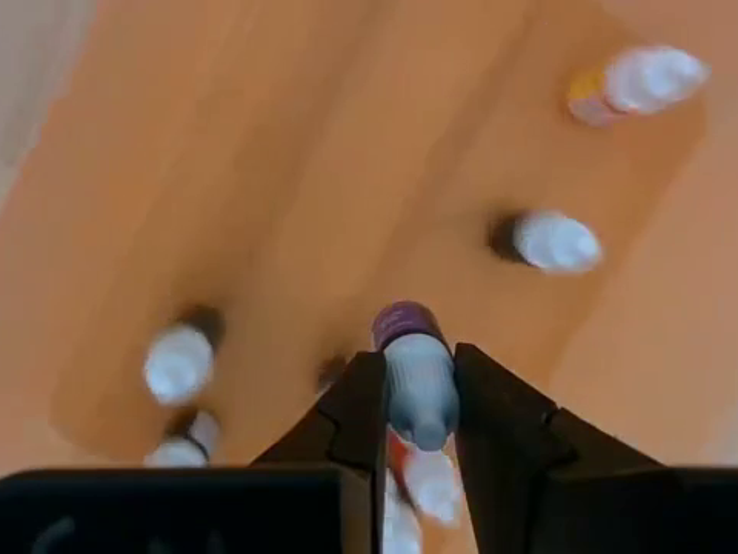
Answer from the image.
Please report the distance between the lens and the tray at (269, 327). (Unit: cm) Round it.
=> 17 centimeters.
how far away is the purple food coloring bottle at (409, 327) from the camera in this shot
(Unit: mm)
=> The depth is 105 millimeters.
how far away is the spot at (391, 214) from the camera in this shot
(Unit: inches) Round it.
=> That's 7 inches.
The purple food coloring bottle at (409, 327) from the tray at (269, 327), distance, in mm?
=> Straight line: 82 millimeters.
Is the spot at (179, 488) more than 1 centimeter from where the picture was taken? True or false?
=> True
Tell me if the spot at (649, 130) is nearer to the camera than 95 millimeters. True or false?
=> False
